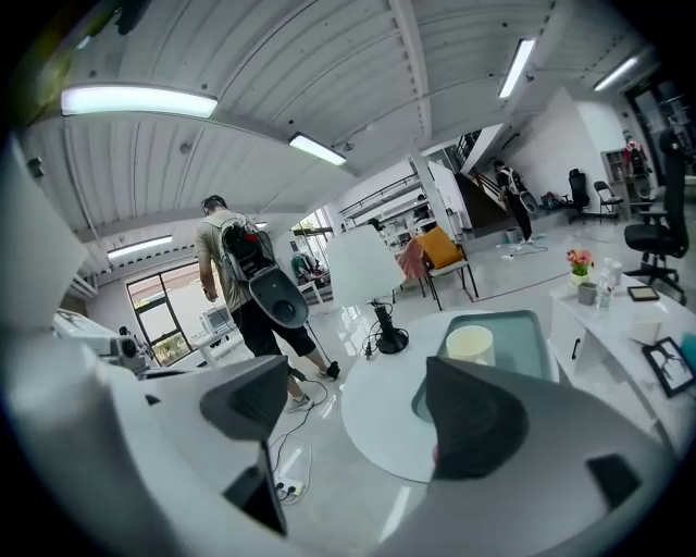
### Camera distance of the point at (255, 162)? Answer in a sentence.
Relative to the camera, the point at (255, 162) sits at a depth of 1969 millimetres.

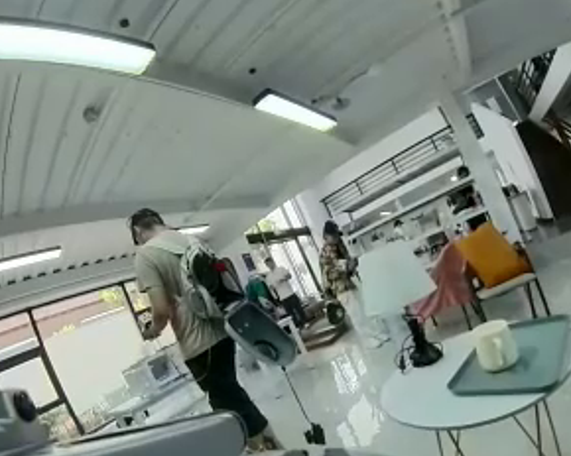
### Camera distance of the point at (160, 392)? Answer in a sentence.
Relative to the camera, the point at (160, 392) sits at a depth of 1791 millimetres.

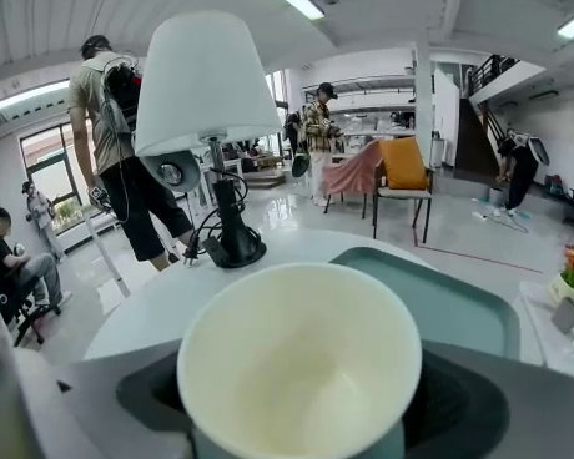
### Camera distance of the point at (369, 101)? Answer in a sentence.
Relative to the camera, the point at (369, 101) sits at a depth of 2849 millimetres.

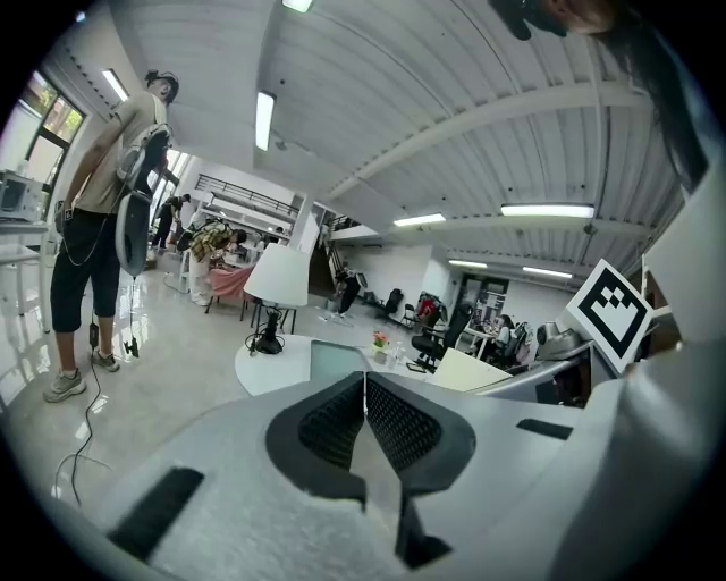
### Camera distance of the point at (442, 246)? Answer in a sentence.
Relative to the camera, the point at (442, 246) sits at a depth of 4891 millimetres.

